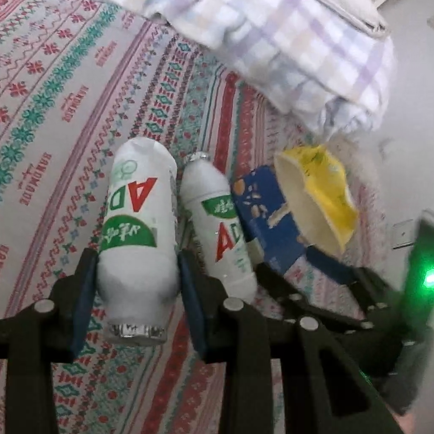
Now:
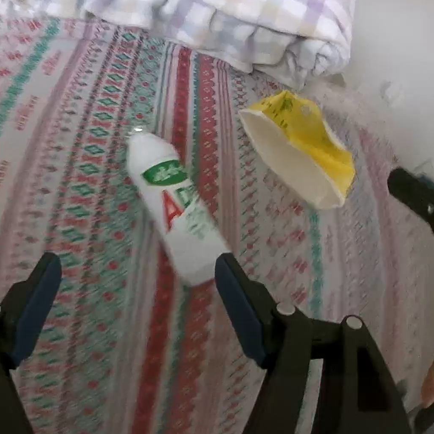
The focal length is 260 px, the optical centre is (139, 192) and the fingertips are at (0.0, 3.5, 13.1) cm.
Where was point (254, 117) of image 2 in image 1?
[288, 164]
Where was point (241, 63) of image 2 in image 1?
[282, 104]
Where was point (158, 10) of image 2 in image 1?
[227, 34]
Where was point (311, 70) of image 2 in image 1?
[340, 128]
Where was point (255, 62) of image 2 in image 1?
[294, 106]
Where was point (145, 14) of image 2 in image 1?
[217, 35]
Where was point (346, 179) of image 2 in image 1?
[348, 233]
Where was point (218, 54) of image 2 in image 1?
[263, 89]
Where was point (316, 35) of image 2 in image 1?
[359, 102]
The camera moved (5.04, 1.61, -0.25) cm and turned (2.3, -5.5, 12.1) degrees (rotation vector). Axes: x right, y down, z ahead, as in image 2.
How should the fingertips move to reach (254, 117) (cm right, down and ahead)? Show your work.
In image 1: (288, 164)
Lens distortion: too large to triangulate
Depth ≈ 21.4 cm
Right of the camera ≈ 10.5 cm
Down from the camera ≈ -6.9 cm
From the fingertips = (right, down, depth) - fingertips = (10.5, -6.9, 21.4) - (0.0, 3.5, 13.1) = (10.5, -10.4, 8.3) cm
If I closed now, would that point be between the fingertips? no
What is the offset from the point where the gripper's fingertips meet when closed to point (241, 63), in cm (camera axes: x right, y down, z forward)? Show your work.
In image 1: (282, 104)
Lens distortion: too large to triangulate
Depth ≈ 25.5 cm
Right of the camera ≈ 11.8 cm
Down from the camera ≈ -14.8 cm
From the fingertips = (right, down, depth) - fingertips = (11.8, -14.8, 25.5) - (0.0, 3.5, 13.1) = (11.8, -18.3, 12.4) cm
If I closed now, would that point be between the fingertips? no
